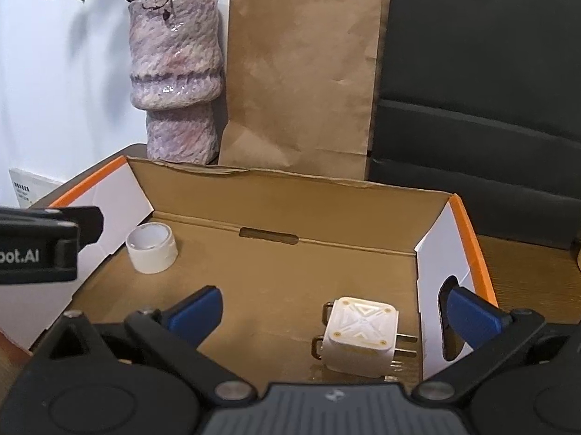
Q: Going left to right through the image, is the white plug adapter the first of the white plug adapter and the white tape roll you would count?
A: no
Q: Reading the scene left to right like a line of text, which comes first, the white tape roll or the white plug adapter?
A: the white tape roll
